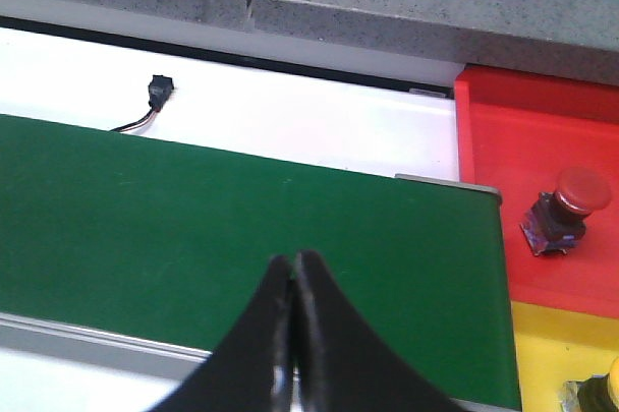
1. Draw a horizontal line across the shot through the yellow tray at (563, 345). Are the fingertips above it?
Yes
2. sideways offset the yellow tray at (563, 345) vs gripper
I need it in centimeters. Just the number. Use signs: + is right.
19.5
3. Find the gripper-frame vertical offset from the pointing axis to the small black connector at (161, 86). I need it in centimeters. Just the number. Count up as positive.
-4.1
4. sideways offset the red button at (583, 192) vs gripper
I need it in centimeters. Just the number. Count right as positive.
20.8
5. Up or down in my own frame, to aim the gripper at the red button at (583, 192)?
down
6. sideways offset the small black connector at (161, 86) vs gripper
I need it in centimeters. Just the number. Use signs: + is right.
-13.5
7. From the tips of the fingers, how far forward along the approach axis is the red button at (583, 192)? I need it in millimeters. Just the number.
237
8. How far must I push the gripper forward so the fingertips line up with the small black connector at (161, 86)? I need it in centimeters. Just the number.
39.9
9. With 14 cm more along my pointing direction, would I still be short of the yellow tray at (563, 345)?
Yes
